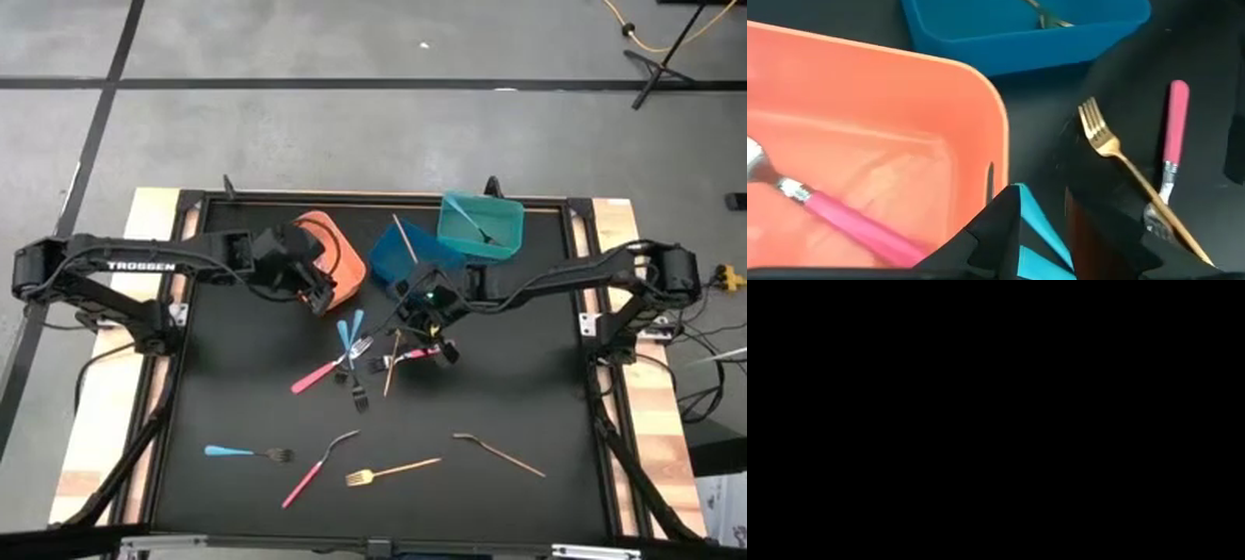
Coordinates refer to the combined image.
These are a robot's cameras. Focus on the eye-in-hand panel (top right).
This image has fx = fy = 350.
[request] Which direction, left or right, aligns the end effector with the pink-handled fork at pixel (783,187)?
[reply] left
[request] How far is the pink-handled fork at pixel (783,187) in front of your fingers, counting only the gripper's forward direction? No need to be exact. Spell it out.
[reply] eighty-seven millimetres
